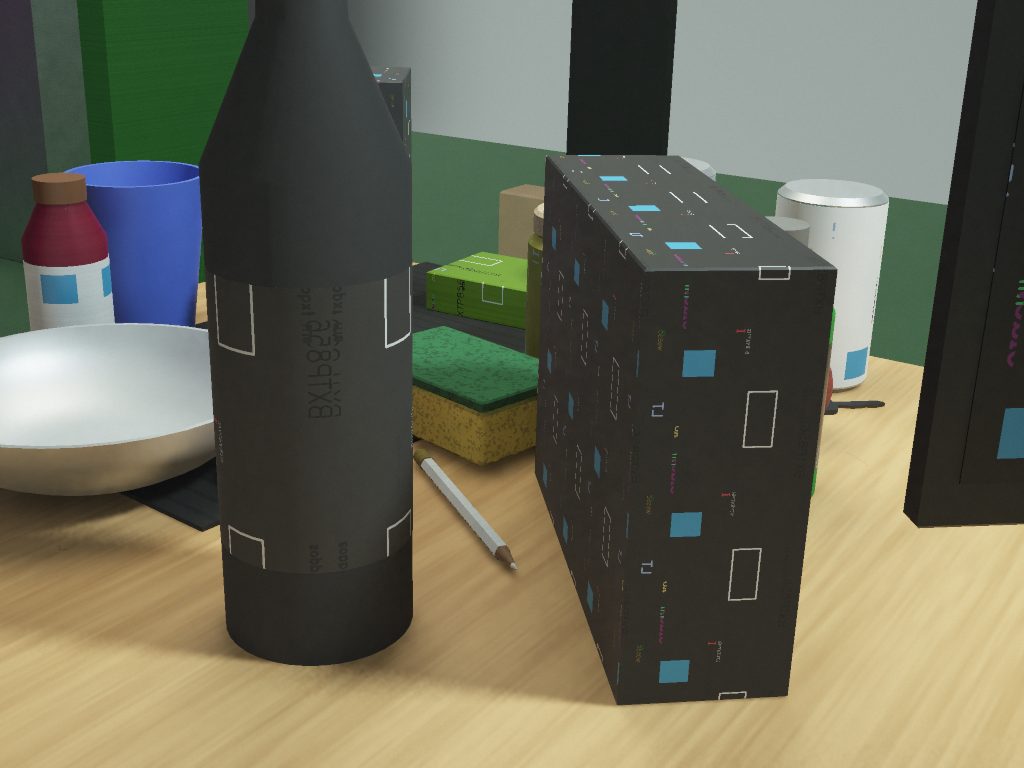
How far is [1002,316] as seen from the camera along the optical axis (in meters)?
0.288

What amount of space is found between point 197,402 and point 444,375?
0.456 feet

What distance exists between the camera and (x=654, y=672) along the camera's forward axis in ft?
1.519

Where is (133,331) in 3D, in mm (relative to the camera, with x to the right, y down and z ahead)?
(-216, -30, 722)

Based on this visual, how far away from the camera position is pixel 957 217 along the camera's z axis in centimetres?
28.2

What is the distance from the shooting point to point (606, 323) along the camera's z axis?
1.541 feet

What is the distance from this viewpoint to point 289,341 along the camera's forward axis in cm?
44.1

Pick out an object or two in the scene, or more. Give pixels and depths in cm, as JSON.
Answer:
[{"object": "pencil", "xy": [464, 508], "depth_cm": 60.3}, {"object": "bottle", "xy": [65, 256], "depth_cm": 74.0}]

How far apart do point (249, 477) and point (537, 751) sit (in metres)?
0.142

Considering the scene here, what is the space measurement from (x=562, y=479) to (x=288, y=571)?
0.489ft

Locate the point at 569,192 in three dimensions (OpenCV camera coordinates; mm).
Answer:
(25, -82, 541)

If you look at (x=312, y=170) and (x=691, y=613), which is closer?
(x=312, y=170)

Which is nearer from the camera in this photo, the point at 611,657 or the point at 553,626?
the point at 611,657

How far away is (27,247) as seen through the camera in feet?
2.435

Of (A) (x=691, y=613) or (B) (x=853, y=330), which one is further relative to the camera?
(B) (x=853, y=330)

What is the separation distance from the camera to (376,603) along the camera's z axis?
1.603ft

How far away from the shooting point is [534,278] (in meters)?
0.753

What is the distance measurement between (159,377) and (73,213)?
115 millimetres
